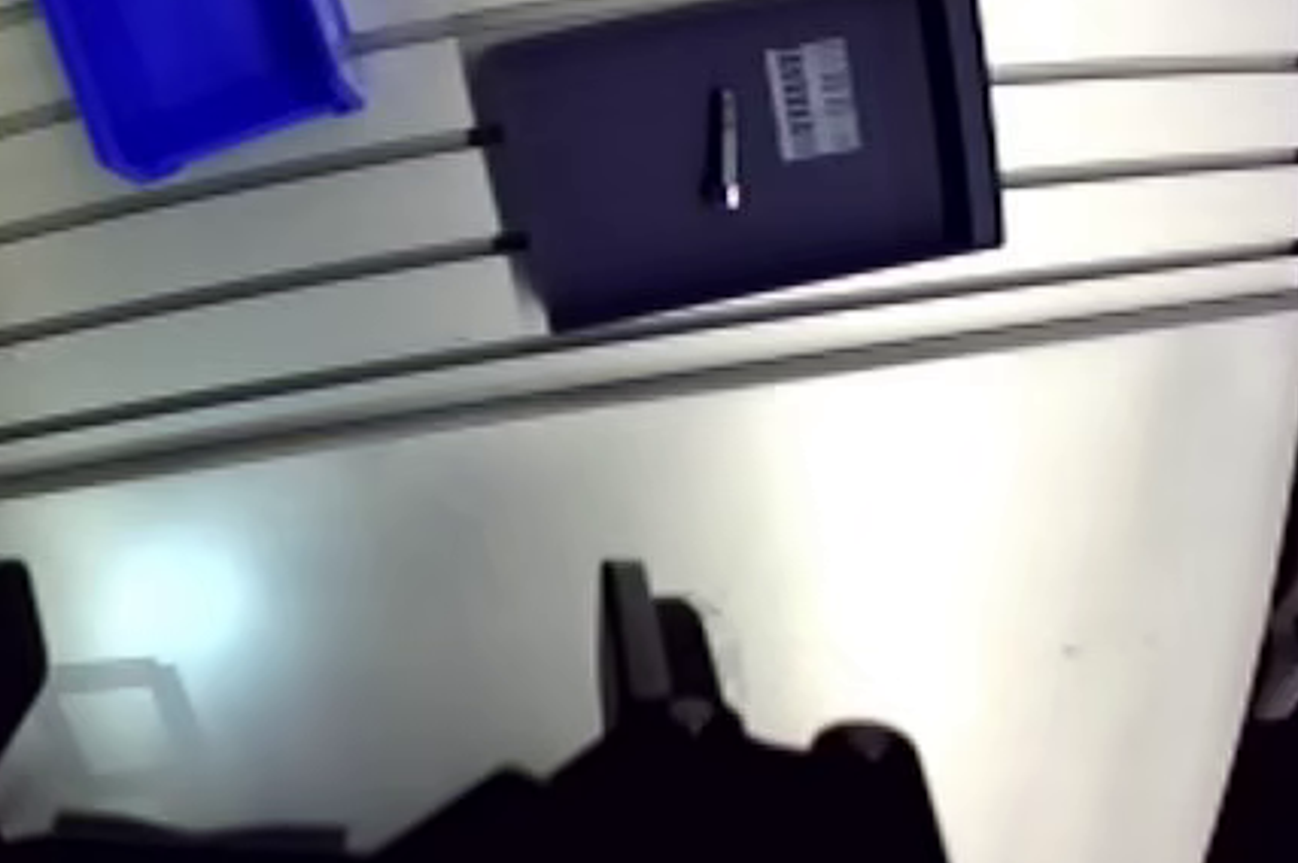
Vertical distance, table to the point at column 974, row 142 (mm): 27
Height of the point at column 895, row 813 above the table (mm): 422
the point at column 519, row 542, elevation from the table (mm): 0
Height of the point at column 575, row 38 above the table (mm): 23
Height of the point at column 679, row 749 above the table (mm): 411
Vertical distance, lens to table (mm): 505
